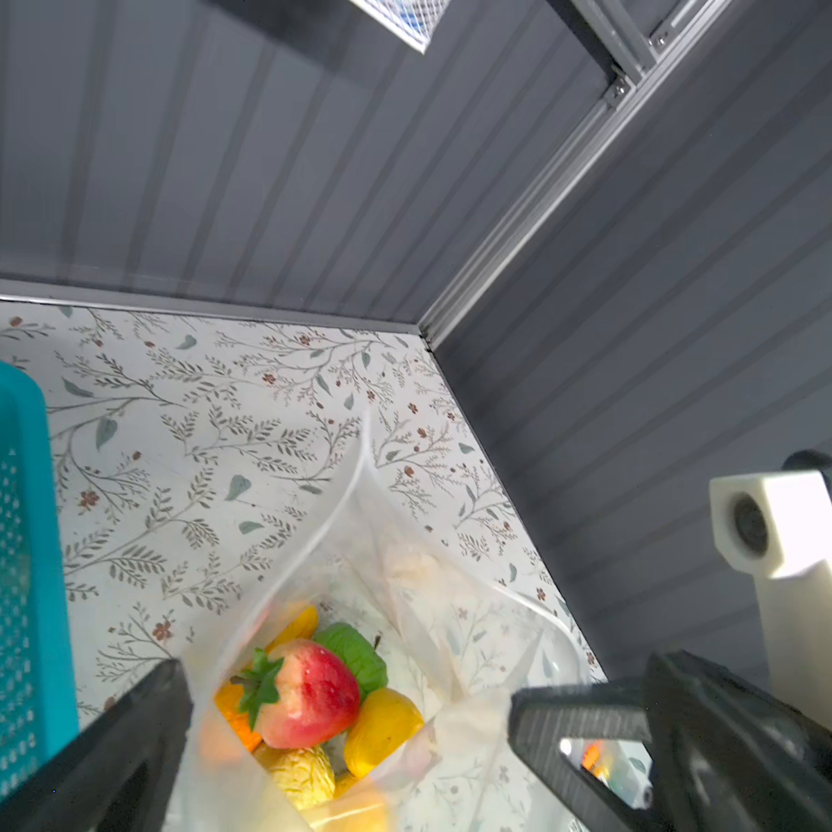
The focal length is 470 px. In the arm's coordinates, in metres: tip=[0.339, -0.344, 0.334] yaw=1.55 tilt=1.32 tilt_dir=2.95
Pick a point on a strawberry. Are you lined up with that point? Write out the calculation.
Strawberry: at (307, 692)
Going straight down, the gripper lands: below the image
Gap right in the image ≈ 0.068 m
Gap up in the image ≈ 0.064 m
Image right, in the arm's axes = (cos(yaw), sin(yaw)) = (cos(1.55), sin(1.55)) = (0.021, 1.000)
Image up, in the arm's axes = (-sin(yaw), cos(yaw)) = (-1.000, 0.021)
Move = gap right × image right + gap up × image up = 0.068 × (0.021, 1.000) + 0.064 × (-1.000, 0.021) = (-0.063, 0.069) m
New position = tip + move = (0.339, -0.344) + (-0.063, 0.069) = (0.276, -0.275) m
Distance to move = √((-0.063)² + 0.069²) = 0.093 m
Lined up (within 0.02 m)? 0.093 ≥ 0.02, so no
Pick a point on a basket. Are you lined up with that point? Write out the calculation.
Basket: at (26, 403)
Going straight down, the gripper lands: below the image
Gap right in the image ≈ -0.141 m
Gap up in the image ≈ 0.174 m
Image right, in the arm's axes = (cos(yaw), sin(yaw)) = (cos(1.55), sin(1.55)) = (0.021, 1.000)
Image up, in the arm's axes = (-sin(yaw), cos(yaw)) = (-1.000, 0.021)
Move = gap right × image right + gap up × image up = -0.141 × (0.021, 1.000) + 0.174 × (-1.000, 0.021) = (-0.177, -0.137) m
New position = tip + move = (0.339, -0.344) + (-0.177, -0.137) = (0.162, -0.481) m
Distance to move = √((-0.177)² + (-0.137)²) = 0.224 m
Lined up (within 0.02 m)? 0.224 ≥ 0.02, so no
